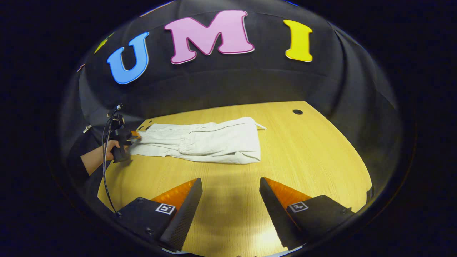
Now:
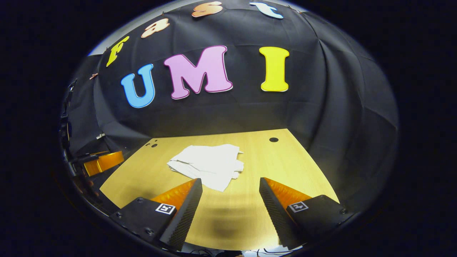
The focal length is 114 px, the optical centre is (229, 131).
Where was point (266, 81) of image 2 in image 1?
[291, 49]
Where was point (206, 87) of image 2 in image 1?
[220, 48]
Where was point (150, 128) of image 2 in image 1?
[142, 107]
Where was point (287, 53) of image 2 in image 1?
[310, 30]
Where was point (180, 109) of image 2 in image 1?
[182, 76]
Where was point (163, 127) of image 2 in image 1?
[159, 104]
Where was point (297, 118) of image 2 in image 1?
[317, 93]
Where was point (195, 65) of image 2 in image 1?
[206, 25]
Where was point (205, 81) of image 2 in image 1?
[220, 41]
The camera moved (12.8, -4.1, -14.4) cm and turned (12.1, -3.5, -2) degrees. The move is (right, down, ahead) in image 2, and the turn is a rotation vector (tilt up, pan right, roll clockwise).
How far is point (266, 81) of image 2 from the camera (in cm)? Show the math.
Match in image 1: (291, 49)
Lens distortion: too large to triangulate
Estimated depth ≈ 55.1 cm
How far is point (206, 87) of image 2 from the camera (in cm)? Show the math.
Match in image 1: (220, 48)
Lens distortion: too large to triangulate
Estimated depth ≈ 59.7 cm
